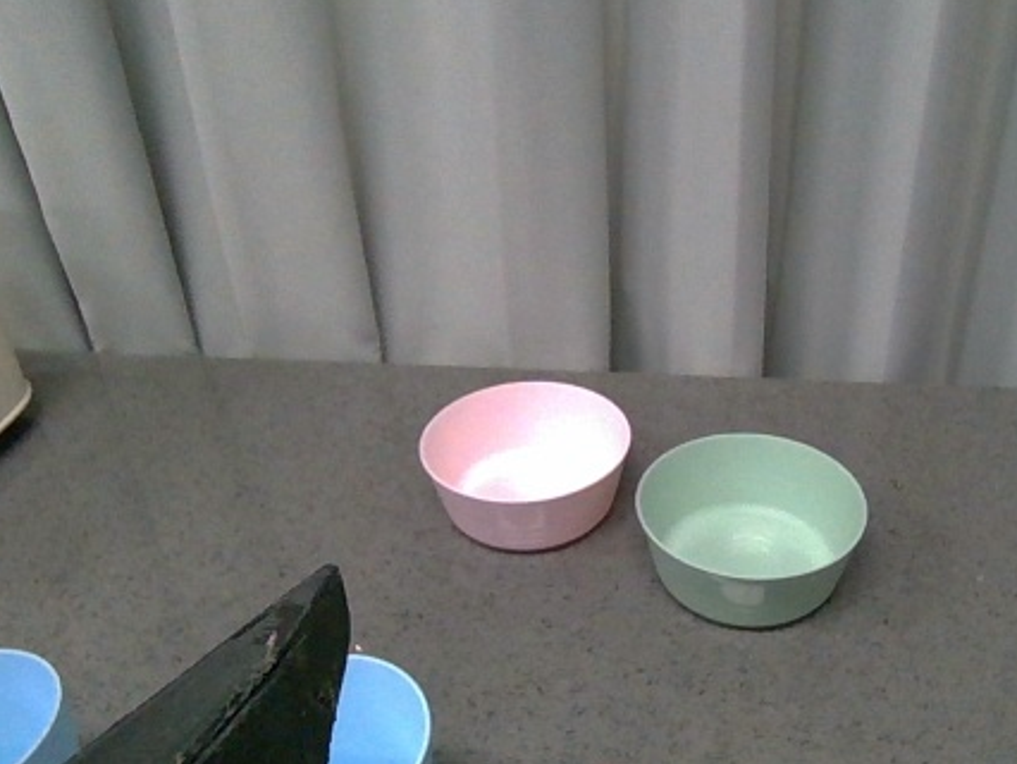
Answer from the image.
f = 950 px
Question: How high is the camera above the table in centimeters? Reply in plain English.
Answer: It's 34.8cm up.

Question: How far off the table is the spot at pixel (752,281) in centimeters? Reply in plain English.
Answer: It's 7.4cm up.

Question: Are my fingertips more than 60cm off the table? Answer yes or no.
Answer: No.

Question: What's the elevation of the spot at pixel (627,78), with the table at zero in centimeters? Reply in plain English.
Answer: It's 20.7cm up.

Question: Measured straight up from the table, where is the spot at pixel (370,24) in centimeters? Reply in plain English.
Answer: Its height is 24.3cm.

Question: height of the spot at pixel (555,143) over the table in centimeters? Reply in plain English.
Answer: Its height is 17.2cm.

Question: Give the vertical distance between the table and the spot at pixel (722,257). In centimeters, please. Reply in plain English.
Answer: Its height is 9.3cm.

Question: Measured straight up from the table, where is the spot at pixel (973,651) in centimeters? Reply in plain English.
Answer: It's 0.0cm up.

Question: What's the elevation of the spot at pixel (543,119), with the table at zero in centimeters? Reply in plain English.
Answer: It's 18.8cm up.

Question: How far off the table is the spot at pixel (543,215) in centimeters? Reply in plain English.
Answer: Its height is 12.4cm.

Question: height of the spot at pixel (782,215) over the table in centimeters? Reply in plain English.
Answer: Its height is 11.2cm.

